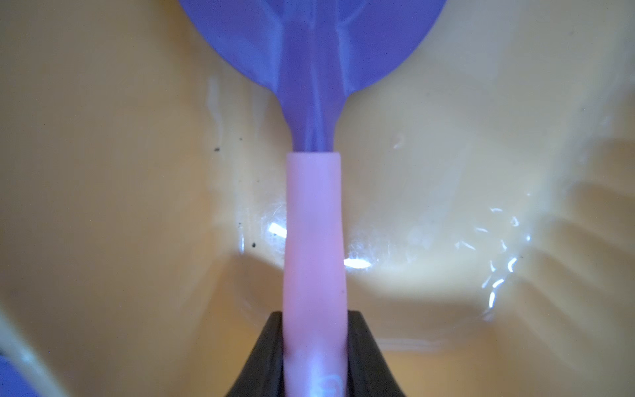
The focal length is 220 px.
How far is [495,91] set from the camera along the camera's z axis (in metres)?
0.077

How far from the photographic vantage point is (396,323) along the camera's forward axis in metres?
0.125

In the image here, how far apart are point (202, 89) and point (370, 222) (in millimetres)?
80

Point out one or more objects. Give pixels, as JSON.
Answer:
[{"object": "purple shovel", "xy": [314, 68]}, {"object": "yellow-orange tub", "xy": [103, 172]}]

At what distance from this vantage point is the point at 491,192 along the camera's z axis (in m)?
0.092

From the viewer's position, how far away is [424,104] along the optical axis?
0.079 meters

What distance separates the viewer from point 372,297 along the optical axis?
11.9 cm

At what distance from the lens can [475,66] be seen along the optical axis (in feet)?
0.243

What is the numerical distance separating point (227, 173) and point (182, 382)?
0.071 meters

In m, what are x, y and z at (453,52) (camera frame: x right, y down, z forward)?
(0.045, -0.044, 0.073)

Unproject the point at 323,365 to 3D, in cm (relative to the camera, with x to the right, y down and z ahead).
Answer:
(0.2, 4.4, 6.2)

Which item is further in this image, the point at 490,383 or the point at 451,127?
the point at 490,383

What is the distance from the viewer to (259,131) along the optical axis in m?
0.084

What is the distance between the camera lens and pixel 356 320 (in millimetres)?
70

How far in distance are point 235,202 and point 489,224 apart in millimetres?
112

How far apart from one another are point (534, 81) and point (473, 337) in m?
0.117

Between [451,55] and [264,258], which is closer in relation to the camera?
[451,55]

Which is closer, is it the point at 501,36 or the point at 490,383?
the point at 501,36
